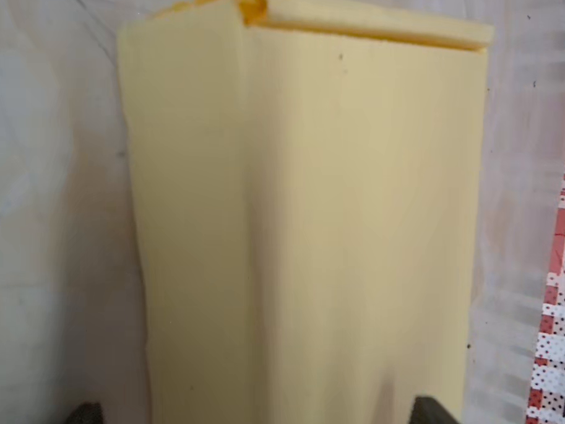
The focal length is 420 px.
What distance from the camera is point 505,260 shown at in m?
0.317

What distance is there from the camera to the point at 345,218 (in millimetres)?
90

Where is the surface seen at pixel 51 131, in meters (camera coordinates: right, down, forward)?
(-0.047, -0.015, 0.081)

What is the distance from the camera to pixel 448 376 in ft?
0.474

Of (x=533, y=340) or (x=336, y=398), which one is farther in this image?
(x=533, y=340)

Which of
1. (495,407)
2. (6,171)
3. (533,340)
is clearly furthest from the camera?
(533,340)

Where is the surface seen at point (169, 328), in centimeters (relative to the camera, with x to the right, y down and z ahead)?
(-2.6, 2.5, 9.4)

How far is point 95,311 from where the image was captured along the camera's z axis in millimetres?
93

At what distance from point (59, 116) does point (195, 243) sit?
0.122 ft

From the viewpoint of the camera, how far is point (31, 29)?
7.5cm

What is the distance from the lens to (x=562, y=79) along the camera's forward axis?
1.186 ft

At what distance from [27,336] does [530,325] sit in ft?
1.391

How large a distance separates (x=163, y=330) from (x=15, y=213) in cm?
4.0

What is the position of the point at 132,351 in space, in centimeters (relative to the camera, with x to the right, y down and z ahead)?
(-3.7, 3.2, 10.2)

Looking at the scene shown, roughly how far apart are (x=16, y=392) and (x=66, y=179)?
42mm

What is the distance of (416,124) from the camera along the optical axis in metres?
0.107

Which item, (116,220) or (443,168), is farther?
(443,168)

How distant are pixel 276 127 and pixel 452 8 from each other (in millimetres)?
170

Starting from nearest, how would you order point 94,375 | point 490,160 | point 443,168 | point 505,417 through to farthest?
point 94,375, point 443,168, point 490,160, point 505,417

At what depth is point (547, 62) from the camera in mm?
326

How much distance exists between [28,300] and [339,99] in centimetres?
7.4

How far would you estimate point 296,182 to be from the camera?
0.254 feet

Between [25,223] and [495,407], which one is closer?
[25,223]
